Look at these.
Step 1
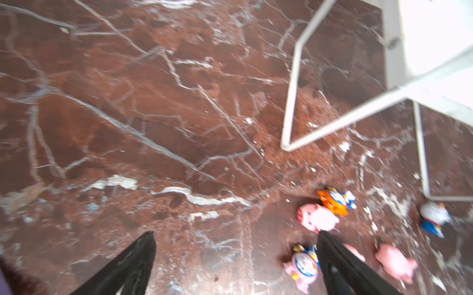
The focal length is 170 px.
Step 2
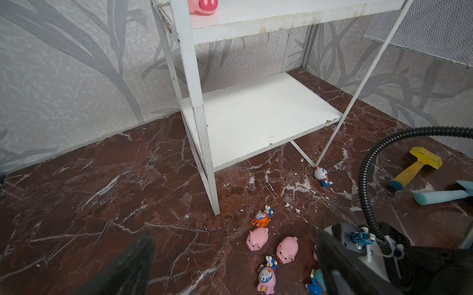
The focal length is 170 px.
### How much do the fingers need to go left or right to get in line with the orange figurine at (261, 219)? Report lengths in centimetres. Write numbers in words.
six centimetres to the right

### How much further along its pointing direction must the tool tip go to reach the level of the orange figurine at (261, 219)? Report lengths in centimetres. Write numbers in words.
eighteen centimetres

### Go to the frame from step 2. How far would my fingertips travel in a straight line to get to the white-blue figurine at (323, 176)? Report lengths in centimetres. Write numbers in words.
thirty-eight centimetres

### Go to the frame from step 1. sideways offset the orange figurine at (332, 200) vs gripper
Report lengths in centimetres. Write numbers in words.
fourteen centimetres to the right

